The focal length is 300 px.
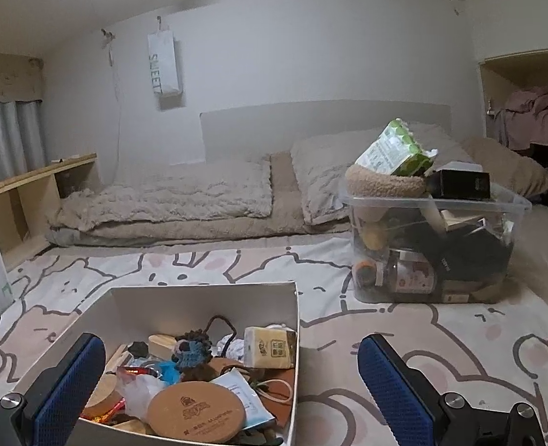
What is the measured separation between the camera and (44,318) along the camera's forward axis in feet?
1.666

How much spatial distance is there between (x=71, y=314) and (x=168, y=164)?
905 mm

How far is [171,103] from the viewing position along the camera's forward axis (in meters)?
1.213

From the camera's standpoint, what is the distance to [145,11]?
3.438 ft

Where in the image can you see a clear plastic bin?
(430, 246)

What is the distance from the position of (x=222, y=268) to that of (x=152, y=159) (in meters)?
0.836

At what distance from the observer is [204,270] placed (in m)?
0.716

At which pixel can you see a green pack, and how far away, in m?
(396,151), 0.487 m

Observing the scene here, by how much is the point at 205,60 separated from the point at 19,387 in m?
1.300

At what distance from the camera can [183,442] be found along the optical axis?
0.564 ft

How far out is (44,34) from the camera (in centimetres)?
86.2

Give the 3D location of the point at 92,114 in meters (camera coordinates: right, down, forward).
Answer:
(-0.868, -0.562, 1.214)

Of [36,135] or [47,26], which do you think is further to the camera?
[36,135]

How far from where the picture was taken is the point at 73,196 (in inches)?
41.81

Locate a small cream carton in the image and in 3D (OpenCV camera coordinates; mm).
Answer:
[269, 345], at (-3, 156, 361)

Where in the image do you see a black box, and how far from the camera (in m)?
[463,185], 0.434 m

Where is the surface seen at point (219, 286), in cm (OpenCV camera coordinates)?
(-7.8, 9.2, 42.1)

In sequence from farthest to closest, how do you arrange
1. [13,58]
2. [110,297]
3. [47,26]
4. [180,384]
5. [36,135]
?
[36,135], [13,58], [47,26], [110,297], [180,384]

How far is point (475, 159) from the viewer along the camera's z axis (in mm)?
1047

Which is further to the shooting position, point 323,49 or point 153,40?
point 323,49

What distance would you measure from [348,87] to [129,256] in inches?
42.85
